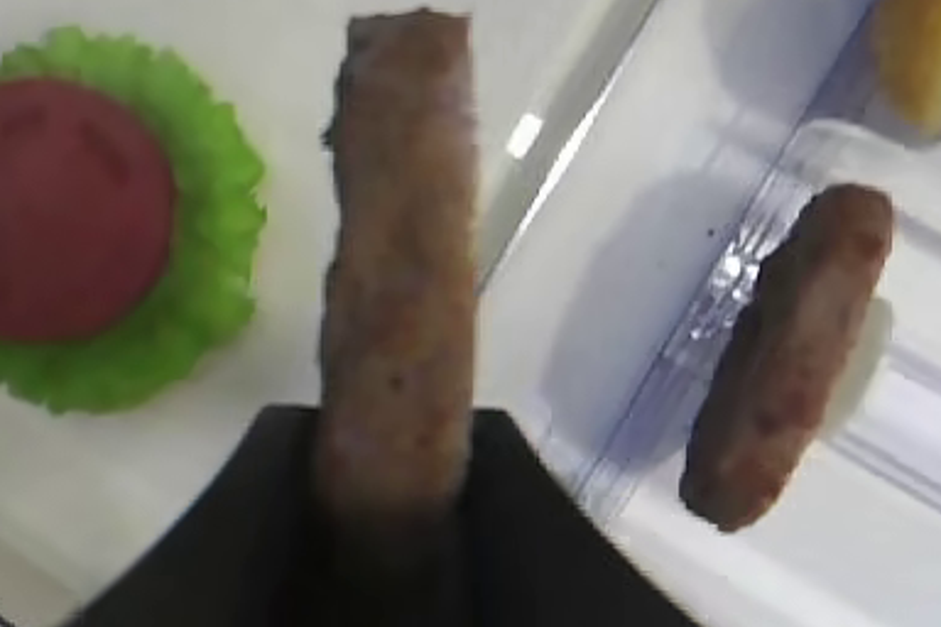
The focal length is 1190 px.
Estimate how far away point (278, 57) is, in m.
0.38
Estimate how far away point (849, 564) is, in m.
0.34
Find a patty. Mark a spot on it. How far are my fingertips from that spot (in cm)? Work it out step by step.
Where the fingertips would meet: at (397, 470), depth ≈ 12.2 cm
Patty: at (37, 206), depth ≈ 35.6 cm
Forward = object depth - fingertip depth = 35.6 - 12.2 = 23.4 cm
Right of the fingertips ≈ -10.7 cm
Down from the fingertips ≈ -3.1 cm
Total distance = √(forward² + right² + down²) = √(23.4² + (-10.7)² + (-3.1)²) = 25.9 cm
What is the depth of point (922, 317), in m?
0.34
